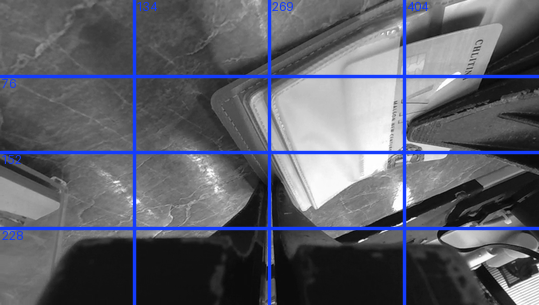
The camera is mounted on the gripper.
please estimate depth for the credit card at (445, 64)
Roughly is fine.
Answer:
4 inches
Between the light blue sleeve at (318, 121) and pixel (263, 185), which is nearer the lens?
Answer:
The light blue sleeve at (318, 121)
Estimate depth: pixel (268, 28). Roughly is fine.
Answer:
3 inches
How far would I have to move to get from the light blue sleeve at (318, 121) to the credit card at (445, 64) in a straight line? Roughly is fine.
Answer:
2 inches
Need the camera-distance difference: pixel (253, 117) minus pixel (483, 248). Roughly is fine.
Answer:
-19 inches
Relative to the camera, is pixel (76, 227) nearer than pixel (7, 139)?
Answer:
No
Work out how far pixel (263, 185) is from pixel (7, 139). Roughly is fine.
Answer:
4 inches
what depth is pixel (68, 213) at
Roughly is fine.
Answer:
5 inches
